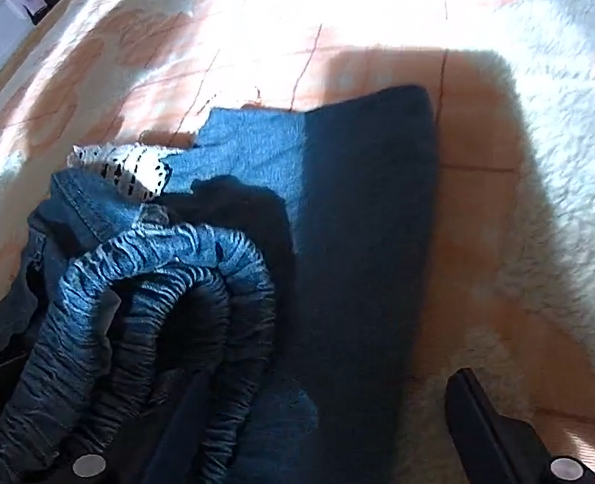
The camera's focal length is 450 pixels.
estimated depth of the spot at column 48, row 313 (centimeters) = 12.1
estimated depth of the spot at column 336, row 235 (centimeters) = 14.6
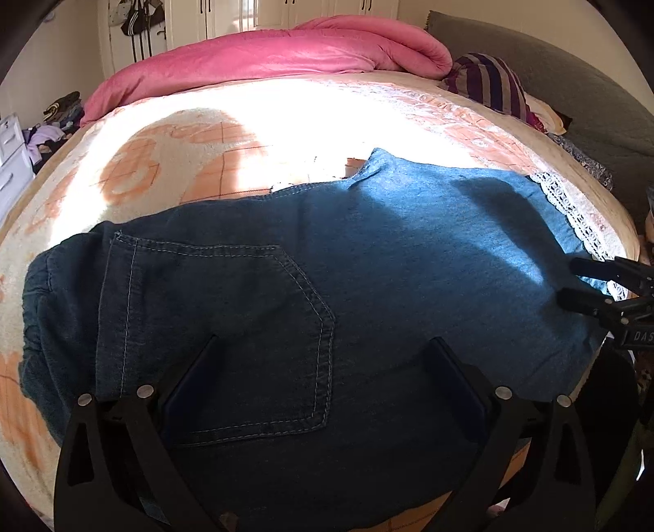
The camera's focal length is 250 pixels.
estimated depth of the spot at column 193, row 190 (centimeters) = 18.5
estimated depth of the spot at column 413, row 380 (centimeters) = 9.8
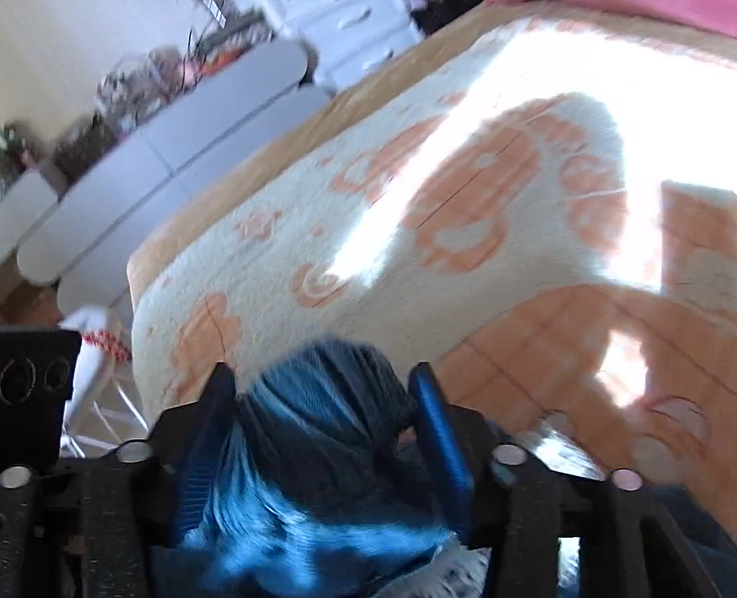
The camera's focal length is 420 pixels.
estimated depth of the spot at column 164, row 175 (centimeters) = 115.6
estimated depth of the spot at column 291, row 160 (centimeters) = 59.2
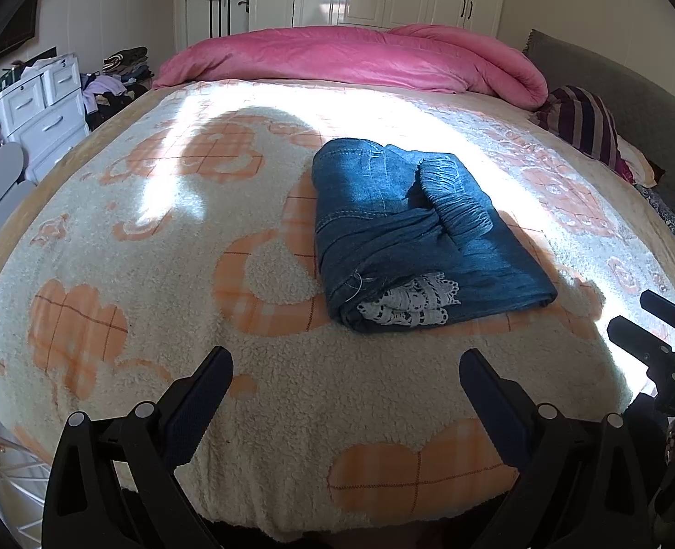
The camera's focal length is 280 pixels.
estimated depth of the spot at column 356, row 429 (centimeters) = 14.0
estimated depth of the spot at column 208, row 241 (centimeters) = 21.7
